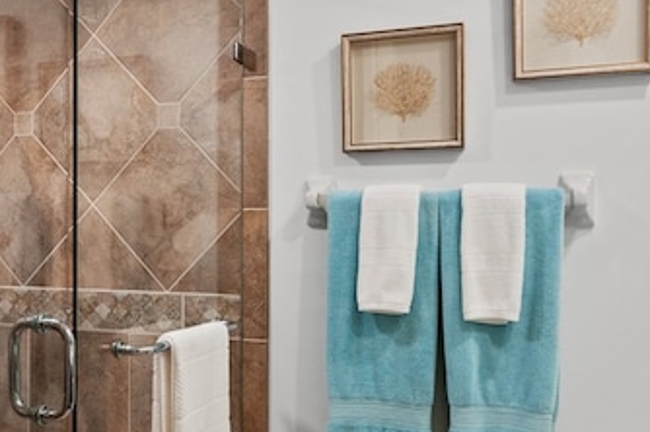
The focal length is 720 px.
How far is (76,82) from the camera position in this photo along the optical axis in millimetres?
1209

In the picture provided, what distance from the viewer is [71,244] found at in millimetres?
1182

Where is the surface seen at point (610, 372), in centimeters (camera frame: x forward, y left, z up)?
(158, -60, -34)

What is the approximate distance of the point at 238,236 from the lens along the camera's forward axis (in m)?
1.77

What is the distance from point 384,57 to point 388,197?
1.17ft

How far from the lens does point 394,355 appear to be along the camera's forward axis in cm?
159

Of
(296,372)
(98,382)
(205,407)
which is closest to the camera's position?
(98,382)

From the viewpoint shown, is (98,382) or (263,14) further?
(263,14)

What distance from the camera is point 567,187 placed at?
5.16 ft

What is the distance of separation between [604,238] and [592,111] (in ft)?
0.88

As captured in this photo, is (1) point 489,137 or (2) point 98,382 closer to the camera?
(2) point 98,382

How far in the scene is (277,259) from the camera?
5.89ft

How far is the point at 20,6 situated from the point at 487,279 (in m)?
1.02

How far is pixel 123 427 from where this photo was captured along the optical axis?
131 cm

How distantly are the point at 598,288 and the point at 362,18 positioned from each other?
2.66 feet

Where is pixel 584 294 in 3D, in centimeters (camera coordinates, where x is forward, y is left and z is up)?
(160, -55, -17)

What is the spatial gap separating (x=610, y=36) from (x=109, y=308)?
1.17 metres

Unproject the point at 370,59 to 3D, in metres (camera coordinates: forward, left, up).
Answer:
(1.74, -0.10, 0.37)

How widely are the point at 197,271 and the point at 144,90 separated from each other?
410 mm

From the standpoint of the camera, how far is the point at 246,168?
180 cm

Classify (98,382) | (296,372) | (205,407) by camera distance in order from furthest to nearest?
(296,372)
(205,407)
(98,382)

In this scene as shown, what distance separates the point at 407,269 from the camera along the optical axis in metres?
1.56
